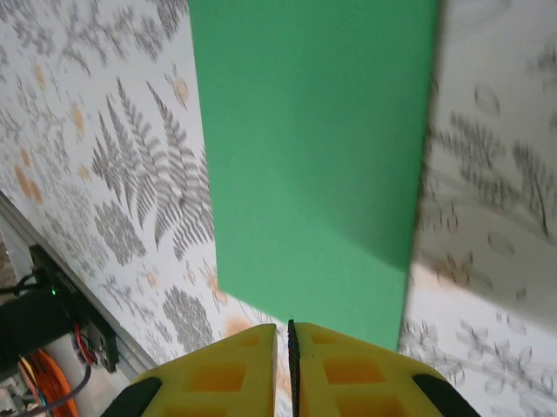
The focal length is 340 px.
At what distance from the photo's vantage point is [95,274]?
1.060ft

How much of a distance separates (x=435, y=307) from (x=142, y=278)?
21.0cm

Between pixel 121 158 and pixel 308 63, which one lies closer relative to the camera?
pixel 308 63

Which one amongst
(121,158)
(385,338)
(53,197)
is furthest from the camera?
(53,197)

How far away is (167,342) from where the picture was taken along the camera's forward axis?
260 millimetres

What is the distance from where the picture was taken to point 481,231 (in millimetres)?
90

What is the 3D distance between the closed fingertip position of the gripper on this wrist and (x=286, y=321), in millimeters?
65

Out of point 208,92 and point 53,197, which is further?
point 53,197

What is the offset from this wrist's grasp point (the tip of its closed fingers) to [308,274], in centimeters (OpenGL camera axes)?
(1.0, 0.9, -4.3)

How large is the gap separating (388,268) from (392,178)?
31 millimetres

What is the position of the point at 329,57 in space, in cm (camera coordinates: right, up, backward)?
(1.4, 4.5, -10.1)

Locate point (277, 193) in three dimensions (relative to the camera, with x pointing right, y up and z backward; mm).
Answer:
(-2, 6, -133)

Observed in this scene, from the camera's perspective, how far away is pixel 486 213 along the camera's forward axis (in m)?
0.09

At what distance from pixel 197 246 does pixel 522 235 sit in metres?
0.15

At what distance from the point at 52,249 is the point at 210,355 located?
0.42 metres

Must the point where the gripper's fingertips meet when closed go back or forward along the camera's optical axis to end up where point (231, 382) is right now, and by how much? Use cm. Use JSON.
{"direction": "back", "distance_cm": 2.3}

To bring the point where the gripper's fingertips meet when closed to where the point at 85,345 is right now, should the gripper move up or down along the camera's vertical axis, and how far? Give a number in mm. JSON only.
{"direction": "down", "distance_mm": 126}

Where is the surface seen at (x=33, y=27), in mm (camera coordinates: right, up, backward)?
(-169, 124, -230)

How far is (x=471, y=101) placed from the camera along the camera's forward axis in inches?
3.21

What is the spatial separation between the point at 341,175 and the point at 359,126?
0.056ft

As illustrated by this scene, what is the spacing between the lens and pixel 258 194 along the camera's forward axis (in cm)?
14.0

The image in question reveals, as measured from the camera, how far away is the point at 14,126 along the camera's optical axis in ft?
1.10

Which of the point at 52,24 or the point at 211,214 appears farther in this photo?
the point at 52,24

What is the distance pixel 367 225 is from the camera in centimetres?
11.1

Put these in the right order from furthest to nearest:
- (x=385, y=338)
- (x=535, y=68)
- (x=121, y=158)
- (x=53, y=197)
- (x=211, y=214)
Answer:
(x=53, y=197)
(x=121, y=158)
(x=211, y=214)
(x=385, y=338)
(x=535, y=68)

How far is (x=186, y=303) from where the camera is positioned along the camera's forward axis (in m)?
0.22

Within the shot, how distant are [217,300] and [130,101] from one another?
0.12 metres
